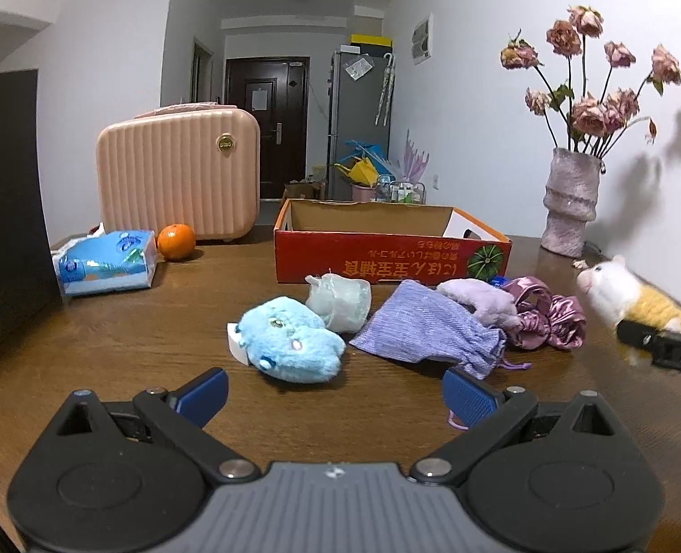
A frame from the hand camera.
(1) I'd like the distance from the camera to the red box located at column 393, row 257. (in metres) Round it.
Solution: Depth: 0.42 m.
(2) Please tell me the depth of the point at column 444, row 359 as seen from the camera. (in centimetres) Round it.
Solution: I'd say 26 cm.
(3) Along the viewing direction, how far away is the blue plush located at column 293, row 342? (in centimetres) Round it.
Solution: I'd estimate 25 cm.
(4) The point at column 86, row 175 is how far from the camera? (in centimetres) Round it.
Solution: Maybe 224 cm.
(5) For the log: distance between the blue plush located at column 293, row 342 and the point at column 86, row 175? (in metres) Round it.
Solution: I'd say 3.10 m.
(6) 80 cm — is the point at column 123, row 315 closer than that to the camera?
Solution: Yes
